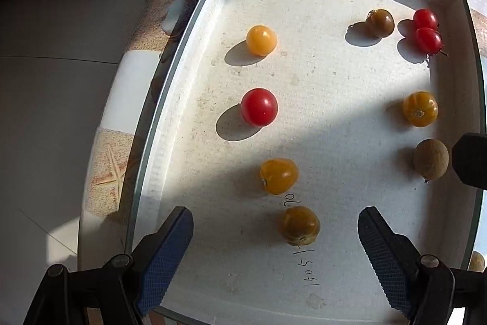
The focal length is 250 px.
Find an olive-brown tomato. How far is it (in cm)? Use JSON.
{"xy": [300, 225], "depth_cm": 13.2}
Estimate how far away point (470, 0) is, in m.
0.191
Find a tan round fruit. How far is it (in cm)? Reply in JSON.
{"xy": [430, 159], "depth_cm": 13.5}
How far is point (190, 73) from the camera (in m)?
0.162
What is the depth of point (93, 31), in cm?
83.3
